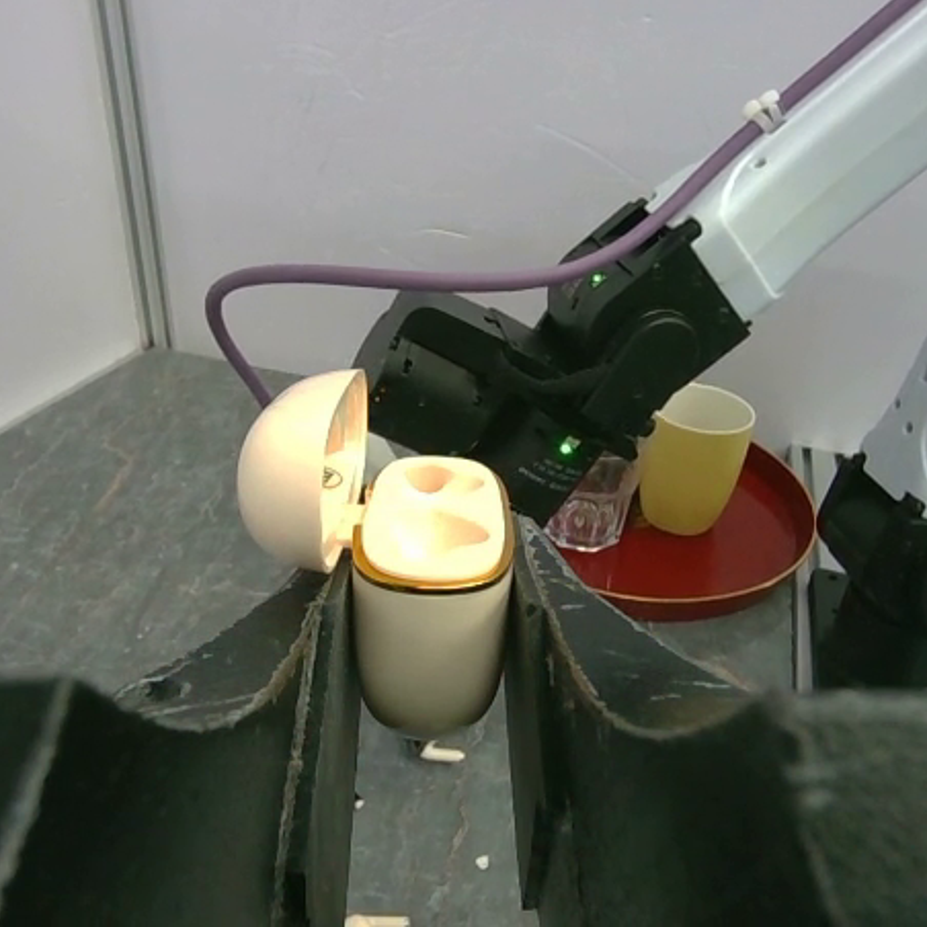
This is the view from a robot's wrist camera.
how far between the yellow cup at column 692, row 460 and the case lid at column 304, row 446 54 cm.
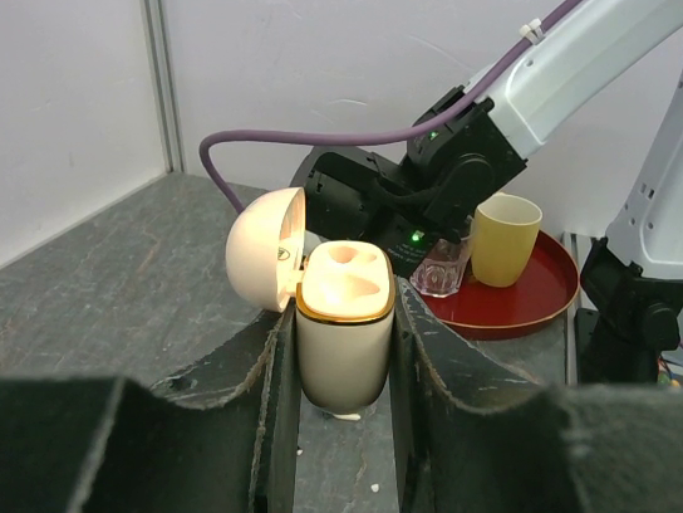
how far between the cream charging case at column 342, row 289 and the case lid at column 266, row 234 2 cm.
